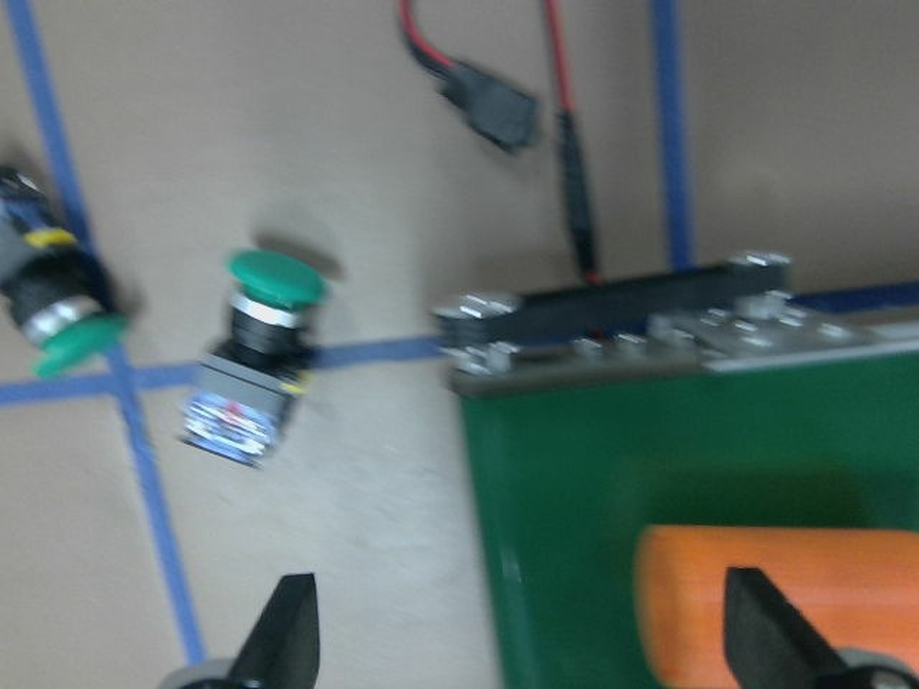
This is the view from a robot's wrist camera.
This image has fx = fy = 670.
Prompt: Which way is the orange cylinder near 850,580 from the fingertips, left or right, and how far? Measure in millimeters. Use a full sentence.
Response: The sideways correction needed to align the end effector with the orange cylinder near 850,580 is 96 mm to the right.

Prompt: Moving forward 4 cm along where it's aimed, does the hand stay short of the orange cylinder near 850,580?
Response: no

